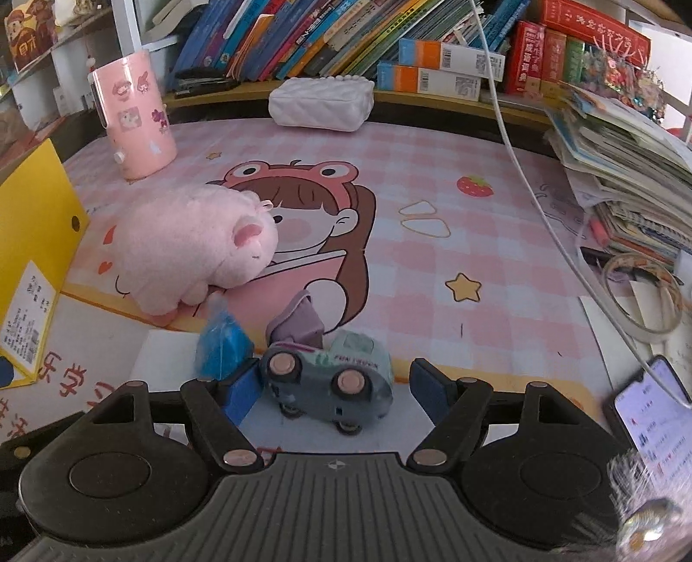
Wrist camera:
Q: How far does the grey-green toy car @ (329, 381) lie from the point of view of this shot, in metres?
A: 0.112
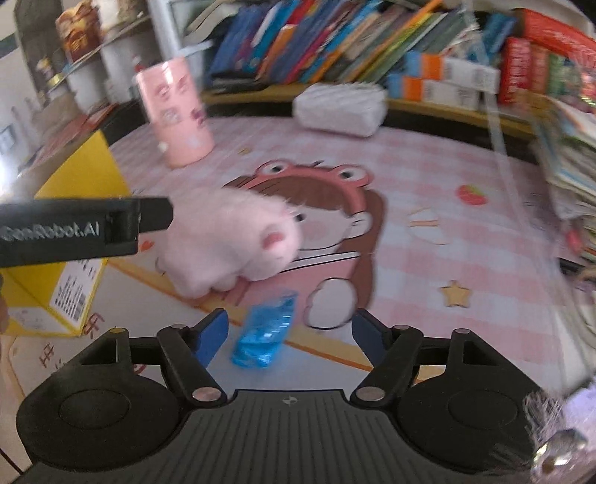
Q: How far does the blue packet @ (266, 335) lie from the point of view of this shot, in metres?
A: 0.153
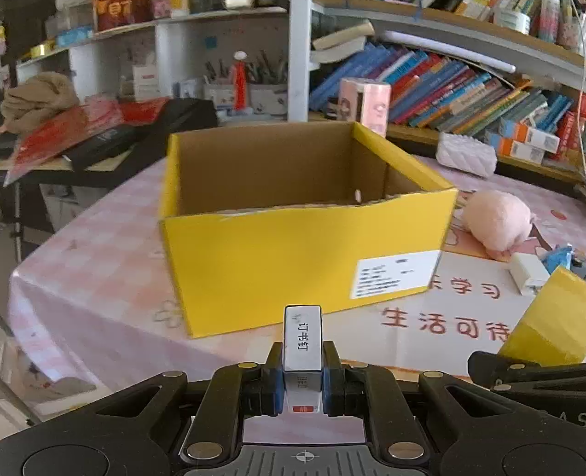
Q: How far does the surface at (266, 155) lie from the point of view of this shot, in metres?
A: 0.419
